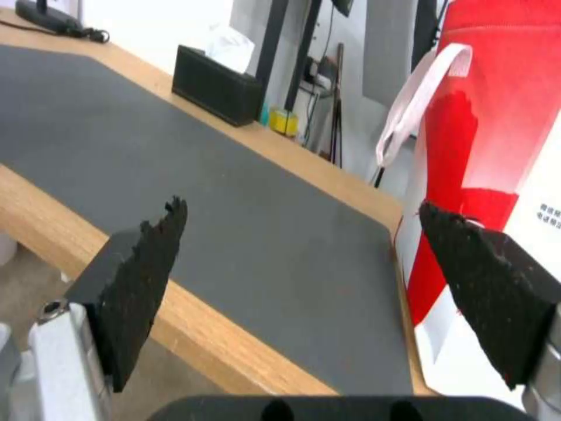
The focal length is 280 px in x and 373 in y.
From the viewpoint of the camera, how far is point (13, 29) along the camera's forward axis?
70.4 cm

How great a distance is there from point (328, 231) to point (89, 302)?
1.433 ft

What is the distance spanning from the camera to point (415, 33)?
1506 millimetres

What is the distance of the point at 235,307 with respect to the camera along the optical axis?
11.66 inches

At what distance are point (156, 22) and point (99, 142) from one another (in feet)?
2.04

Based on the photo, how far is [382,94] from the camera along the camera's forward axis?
1.78 metres

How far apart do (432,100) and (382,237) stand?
0.883 feet

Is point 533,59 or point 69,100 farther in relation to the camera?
point 69,100

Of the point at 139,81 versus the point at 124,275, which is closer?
the point at 124,275

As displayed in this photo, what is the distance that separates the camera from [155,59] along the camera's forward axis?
0.94 metres

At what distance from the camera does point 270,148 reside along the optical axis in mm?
704

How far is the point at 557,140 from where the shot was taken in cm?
21.5

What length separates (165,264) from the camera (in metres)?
0.11

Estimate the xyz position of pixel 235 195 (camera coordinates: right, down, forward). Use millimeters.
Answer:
(-75, -19, 468)

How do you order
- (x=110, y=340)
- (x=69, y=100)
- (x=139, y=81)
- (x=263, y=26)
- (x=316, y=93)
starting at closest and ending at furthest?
(x=110, y=340) → (x=69, y=100) → (x=139, y=81) → (x=263, y=26) → (x=316, y=93)

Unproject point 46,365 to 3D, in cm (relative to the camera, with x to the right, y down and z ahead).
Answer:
(-5.1, 2.5, 6.1)

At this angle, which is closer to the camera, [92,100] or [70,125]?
[70,125]

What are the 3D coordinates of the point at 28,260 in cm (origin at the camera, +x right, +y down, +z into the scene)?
(-109.1, 16.2, 120.9)

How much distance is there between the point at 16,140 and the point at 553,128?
0.57 metres

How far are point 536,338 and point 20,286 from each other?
1532 millimetres

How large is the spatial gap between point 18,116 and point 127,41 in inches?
26.11

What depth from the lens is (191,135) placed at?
59.4 cm

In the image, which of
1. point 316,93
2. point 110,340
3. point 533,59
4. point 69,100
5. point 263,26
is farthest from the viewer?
point 316,93
